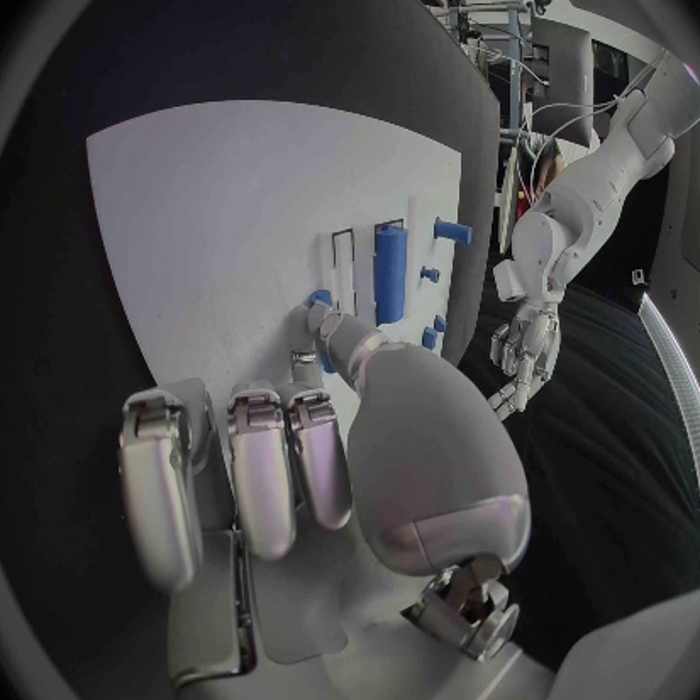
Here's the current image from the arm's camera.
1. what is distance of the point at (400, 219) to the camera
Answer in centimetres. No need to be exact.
21 cm
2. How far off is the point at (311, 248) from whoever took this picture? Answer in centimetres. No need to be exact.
15 cm
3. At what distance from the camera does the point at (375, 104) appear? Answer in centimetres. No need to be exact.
15 cm
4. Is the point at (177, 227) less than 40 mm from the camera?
No
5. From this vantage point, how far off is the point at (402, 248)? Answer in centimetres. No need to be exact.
18 cm
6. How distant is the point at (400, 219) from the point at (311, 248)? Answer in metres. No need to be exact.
0.11 m
